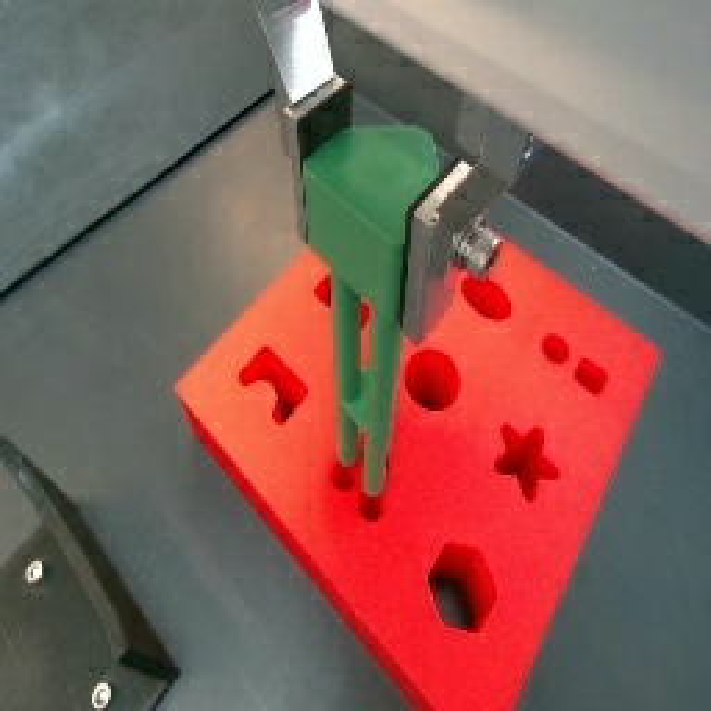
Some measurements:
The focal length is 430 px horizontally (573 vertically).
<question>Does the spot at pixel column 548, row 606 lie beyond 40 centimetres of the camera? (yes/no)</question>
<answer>no</answer>
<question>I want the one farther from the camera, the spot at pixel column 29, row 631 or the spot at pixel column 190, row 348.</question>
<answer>the spot at pixel column 190, row 348</answer>
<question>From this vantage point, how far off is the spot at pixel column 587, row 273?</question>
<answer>38.1 centimetres</answer>
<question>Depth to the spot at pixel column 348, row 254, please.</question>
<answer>13.0 centimetres</answer>
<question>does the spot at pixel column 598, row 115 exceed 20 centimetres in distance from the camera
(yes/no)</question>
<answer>no</answer>
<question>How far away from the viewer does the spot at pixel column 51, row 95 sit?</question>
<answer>37.8 centimetres</answer>
